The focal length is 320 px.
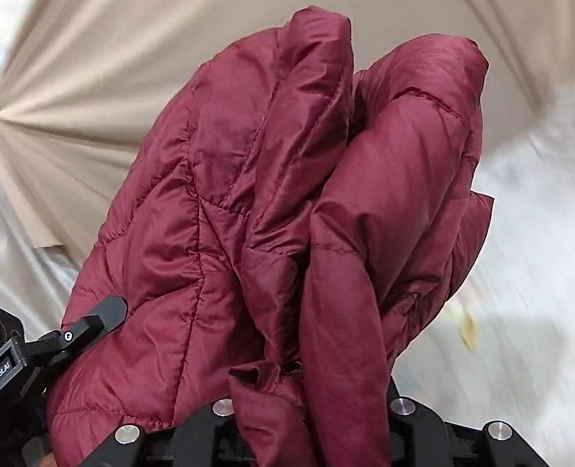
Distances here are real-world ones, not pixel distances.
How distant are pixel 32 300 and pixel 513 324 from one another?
1.473 m

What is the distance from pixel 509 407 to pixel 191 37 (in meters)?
0.834

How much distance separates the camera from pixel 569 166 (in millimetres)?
452

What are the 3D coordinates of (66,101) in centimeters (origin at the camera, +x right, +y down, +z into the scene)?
(-57.5, -36.1, 64.8)

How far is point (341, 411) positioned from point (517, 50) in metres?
0.745

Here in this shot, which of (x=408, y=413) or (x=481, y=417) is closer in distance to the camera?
(x=408, y=413)

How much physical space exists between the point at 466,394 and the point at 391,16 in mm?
664

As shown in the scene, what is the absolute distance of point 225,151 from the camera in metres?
0.148

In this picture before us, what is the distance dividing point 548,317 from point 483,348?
0.115 meters

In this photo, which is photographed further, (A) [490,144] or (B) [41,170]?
(B) [41,170]

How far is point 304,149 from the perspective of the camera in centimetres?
10.9

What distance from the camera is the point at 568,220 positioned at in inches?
16.01

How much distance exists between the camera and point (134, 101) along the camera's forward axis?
2.142 feet

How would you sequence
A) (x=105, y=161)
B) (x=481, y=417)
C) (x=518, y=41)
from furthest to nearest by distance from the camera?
(x=105, y=161) → (x=518, y=41) → (x=481, y=417)

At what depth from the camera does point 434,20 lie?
483 millimetres

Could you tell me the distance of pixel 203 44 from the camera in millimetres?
566

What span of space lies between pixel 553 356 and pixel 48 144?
123.7 cm

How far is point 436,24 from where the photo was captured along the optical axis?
19.17 inches

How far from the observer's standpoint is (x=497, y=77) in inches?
20.80

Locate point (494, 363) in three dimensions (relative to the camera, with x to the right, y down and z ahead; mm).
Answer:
(298, 180, 368)

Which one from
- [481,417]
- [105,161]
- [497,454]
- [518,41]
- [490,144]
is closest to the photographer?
[497,454]

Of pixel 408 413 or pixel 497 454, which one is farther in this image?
pixel 408 413

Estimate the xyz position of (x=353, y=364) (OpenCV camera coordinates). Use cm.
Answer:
(1.5, 3.1, 7.1)
